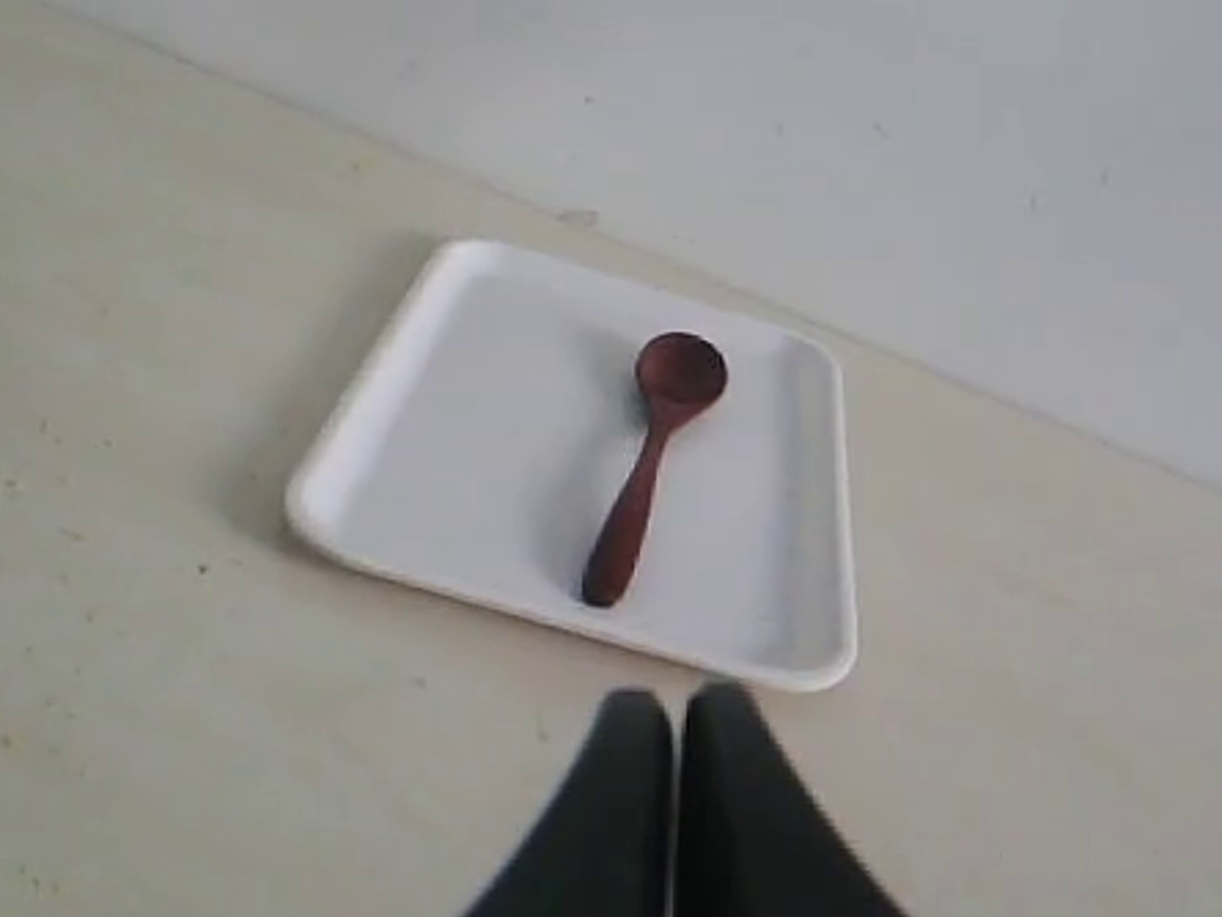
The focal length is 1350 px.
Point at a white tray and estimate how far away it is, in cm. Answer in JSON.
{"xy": [465, 468], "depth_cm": 49.5}
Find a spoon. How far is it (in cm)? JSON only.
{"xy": [679, 369], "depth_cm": 58.0}
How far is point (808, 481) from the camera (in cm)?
55.7
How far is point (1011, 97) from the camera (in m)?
0.62
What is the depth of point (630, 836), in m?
0.09
